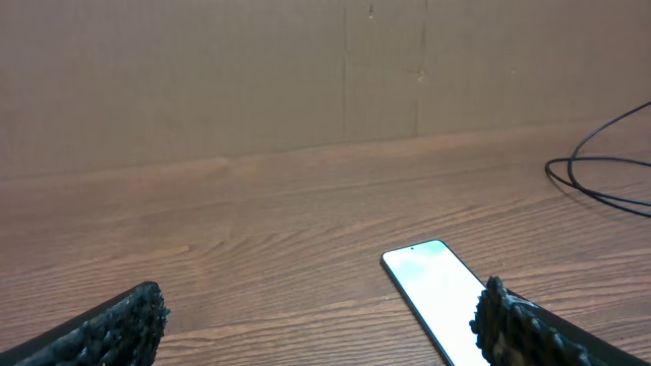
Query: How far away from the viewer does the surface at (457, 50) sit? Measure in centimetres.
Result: 61.1
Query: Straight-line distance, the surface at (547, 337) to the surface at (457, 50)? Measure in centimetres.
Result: 64.0
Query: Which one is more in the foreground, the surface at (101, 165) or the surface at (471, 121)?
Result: surface at (101, 165)
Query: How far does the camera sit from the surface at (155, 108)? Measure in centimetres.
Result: 55.6
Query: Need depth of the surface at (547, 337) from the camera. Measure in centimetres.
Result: 7.0
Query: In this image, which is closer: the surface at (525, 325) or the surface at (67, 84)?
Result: surface at (525, 325)
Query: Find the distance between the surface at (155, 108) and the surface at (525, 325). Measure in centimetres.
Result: 60.7
